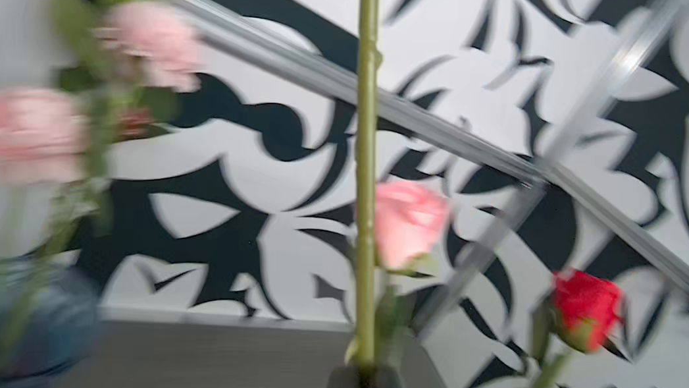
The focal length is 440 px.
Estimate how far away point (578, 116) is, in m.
0.876
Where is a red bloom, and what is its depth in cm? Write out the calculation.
Location: (582, 299)
Edge pixels: (569, 345), (593, 277)
Size in the image = √((593 − 569)² + (345 − 277)²) = 72 px
Actual size ≈ 5.5 cm
Depth = focal length × actual size ÷ size in the image = 440 × 5.5 ÷ 72 = 33.6 cm
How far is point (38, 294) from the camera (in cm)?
32.9
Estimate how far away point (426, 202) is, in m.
0.278
